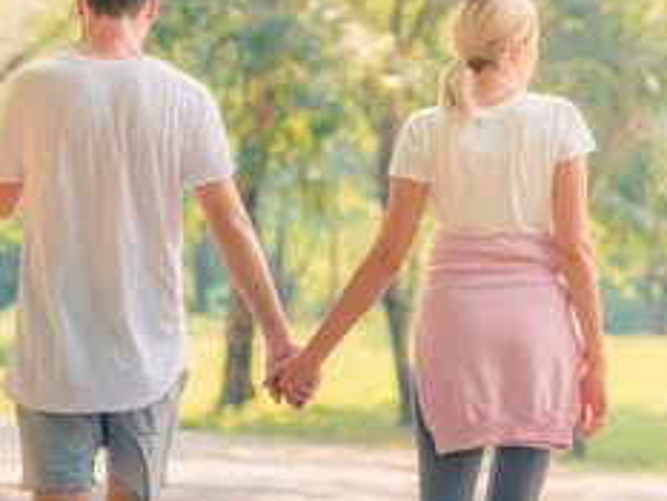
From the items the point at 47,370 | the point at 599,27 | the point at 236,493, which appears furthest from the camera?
the point at 599,27

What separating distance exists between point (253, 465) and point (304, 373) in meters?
15.8

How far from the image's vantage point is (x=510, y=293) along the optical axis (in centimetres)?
683

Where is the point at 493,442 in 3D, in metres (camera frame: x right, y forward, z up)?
(0.39, 6.74, -0.47)

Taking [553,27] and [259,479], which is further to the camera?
[553,27]

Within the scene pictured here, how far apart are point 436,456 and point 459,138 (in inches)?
31.6

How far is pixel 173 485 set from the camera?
773 inches

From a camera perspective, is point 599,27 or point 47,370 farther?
point 599,27

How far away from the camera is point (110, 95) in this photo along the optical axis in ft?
22.3

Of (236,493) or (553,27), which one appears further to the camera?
(553,27)

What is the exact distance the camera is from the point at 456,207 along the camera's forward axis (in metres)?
6.84

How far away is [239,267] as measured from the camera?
7.06m

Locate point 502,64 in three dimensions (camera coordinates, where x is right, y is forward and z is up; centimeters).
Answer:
(43, 691, 47)

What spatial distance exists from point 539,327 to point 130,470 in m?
1.08

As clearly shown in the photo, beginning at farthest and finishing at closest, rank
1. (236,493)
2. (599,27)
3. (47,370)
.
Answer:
(599,27), (236,493), (47,370)

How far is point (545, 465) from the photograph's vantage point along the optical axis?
695 cm

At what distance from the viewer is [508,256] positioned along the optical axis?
683 cm

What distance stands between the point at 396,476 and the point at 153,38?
524 inches

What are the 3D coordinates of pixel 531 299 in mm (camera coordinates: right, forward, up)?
(494, 6836, -122)

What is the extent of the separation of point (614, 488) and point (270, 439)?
377 inches

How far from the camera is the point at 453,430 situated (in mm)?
6789

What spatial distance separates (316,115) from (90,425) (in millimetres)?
25883

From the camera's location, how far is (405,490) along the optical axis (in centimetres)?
1942
